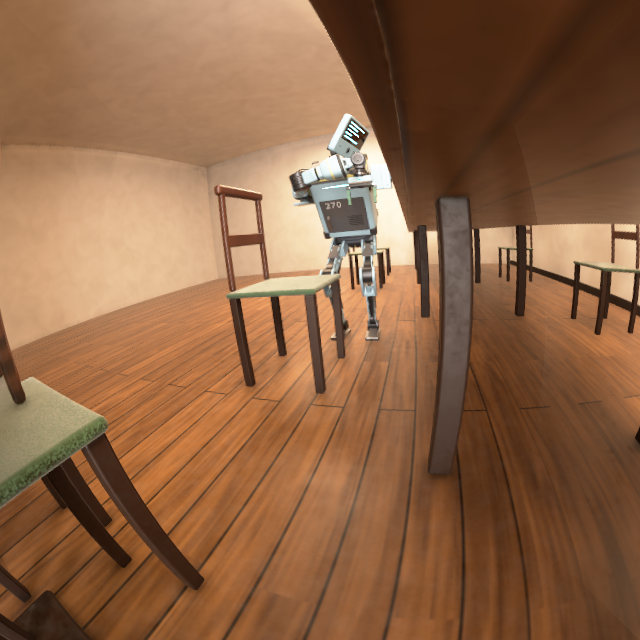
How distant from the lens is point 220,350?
188.0 cm

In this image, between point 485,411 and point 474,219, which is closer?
point 485,411

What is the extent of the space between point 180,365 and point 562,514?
1.96 metres

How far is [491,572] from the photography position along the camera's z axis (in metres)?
0.35

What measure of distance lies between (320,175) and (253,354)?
1.12 meters

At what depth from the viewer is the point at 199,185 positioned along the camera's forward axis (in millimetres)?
6682

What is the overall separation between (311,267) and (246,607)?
6.70 m

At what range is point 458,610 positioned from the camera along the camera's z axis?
0.960ft

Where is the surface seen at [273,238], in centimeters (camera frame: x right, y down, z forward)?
(-115.6, -202.6, 687.4)

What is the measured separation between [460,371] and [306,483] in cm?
51.3

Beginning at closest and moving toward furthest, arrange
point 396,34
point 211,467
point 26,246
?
point 396,34
point 211,467
point 26,246

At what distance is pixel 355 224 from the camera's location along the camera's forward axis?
65.71 inches

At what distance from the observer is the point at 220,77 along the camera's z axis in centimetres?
280.1

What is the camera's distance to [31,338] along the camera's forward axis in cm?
284.4

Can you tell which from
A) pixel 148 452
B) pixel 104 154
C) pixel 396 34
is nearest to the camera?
pixel 396 34

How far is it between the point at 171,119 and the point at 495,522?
231.49 inches

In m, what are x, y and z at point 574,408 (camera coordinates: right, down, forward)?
(0.986, 0.343, 0.763)

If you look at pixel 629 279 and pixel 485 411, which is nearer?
pixel 485 411

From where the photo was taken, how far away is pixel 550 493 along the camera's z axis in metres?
0.48

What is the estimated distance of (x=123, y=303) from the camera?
186.16 inches

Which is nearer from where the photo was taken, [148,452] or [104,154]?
[148,452]

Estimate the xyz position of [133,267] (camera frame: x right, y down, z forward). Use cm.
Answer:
(-380.7, -107.2, 493.7)

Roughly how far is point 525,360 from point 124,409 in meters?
2.05
